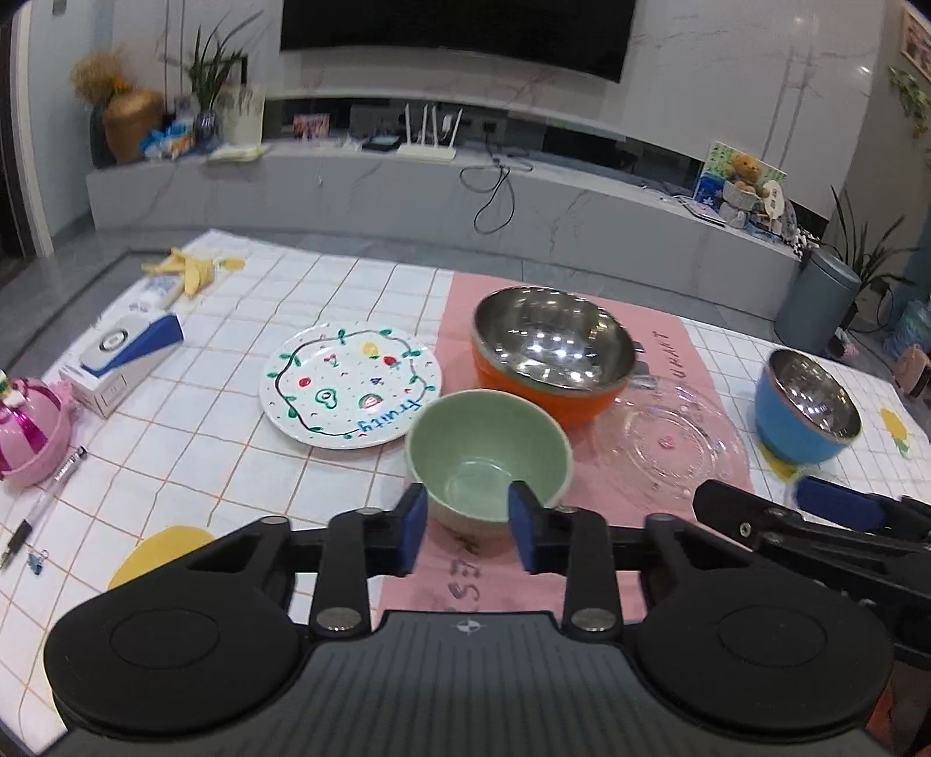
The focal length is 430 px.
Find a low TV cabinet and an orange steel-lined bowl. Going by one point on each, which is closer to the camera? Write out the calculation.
Low TV cabinet: at (466, 193), depth ≈ 126.9 cm
Orange steel-lined bowl: at (550, 353), depth ≈ 32.8 cm
Depths: 32.8 < 126.9
Closer to the camera: orange steel-lined bowl
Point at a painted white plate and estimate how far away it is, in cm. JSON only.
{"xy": [349, 385], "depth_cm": 32.7}
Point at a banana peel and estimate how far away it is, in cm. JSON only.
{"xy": [187, 268], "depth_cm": 39.6}
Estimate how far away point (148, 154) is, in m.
1.23
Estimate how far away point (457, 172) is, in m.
1.22
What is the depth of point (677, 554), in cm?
7.6
